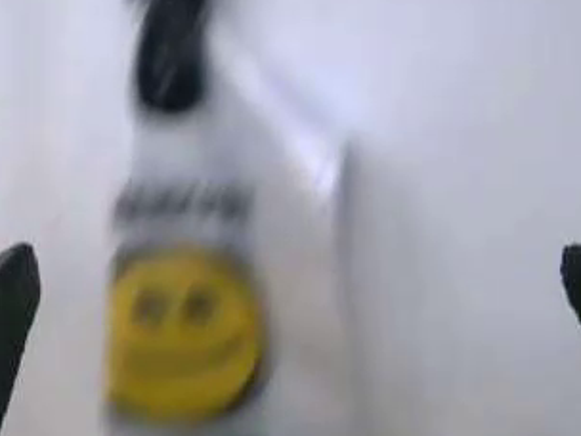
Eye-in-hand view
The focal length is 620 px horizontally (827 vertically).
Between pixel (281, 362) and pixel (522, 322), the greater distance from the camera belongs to pixel (281, 362).
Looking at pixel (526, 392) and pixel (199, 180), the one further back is pixel (199, 180).
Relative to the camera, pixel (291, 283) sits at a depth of 46.0 centimetres.
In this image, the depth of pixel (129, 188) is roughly 49.3 centimetres.
